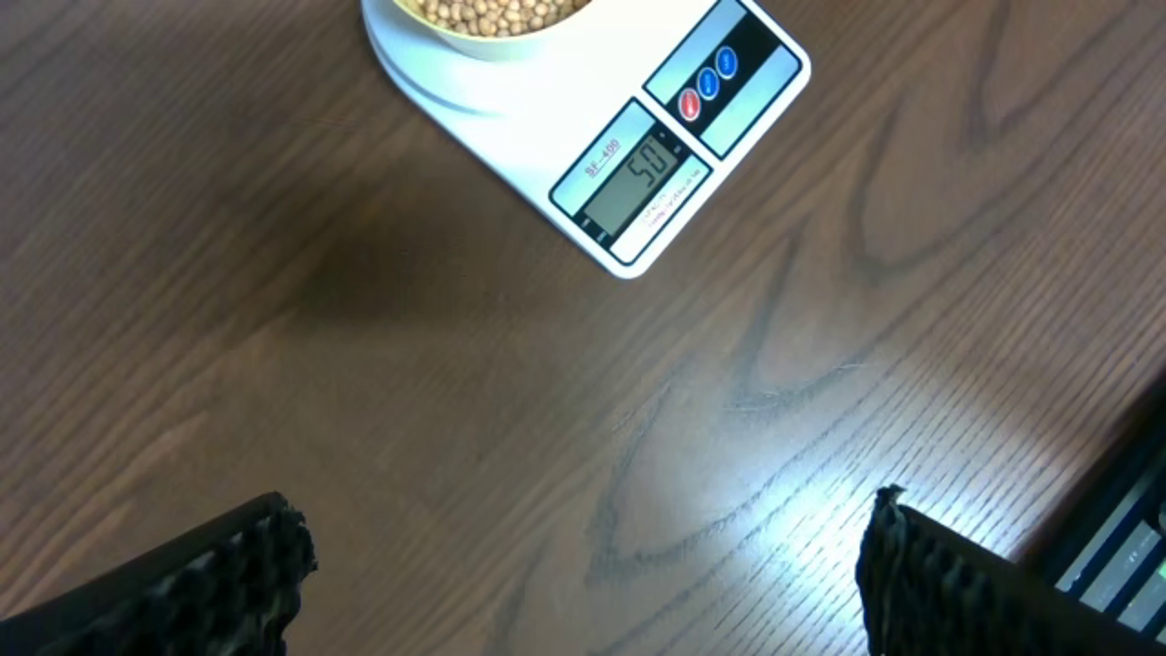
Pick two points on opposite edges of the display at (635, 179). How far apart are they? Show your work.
Real size ≈ 5.1 cm
Opposite edges: (597, 222), (664, 148)
Apparent size = sqrt((664 - 597)^2 + (222 - 148)^2) = 100 px
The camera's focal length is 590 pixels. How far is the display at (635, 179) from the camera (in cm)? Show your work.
Distance from the camera = focal length * real size / apparent size = 590 * 5.1 / 100 = 30.1 cm
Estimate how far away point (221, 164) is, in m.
0.317
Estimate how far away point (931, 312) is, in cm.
31.3
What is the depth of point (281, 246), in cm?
31.5
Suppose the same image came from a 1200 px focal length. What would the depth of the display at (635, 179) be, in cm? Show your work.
Distance from the camera = focal length * real size / apparent size = 1200 * 5.1 / 100 = 61.2 cm
